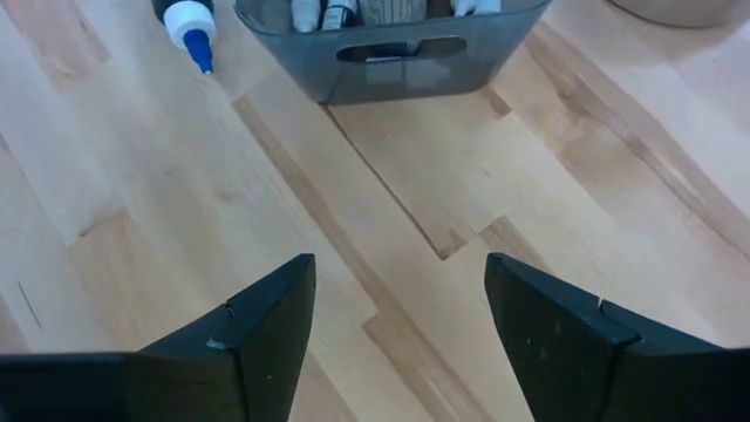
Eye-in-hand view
**Question:** How far off is the bottle at x=189, y=29 from the fingertips in each gripper direction? Tell me briefly.
**Answer:** Go 11.9 centimetres to the left, 7.7 centimetres up and 14.9 centimetres forward.

